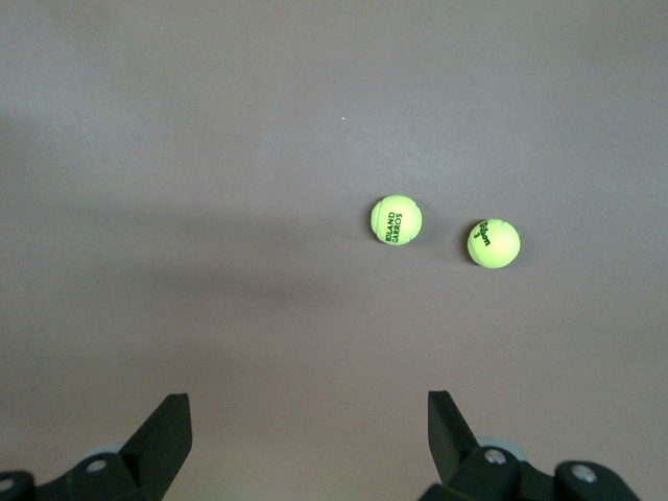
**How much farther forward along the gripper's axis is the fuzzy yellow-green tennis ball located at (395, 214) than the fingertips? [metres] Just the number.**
0.372

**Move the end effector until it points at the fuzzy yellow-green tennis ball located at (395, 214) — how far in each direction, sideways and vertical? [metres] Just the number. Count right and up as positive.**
(0.091, 0.066)

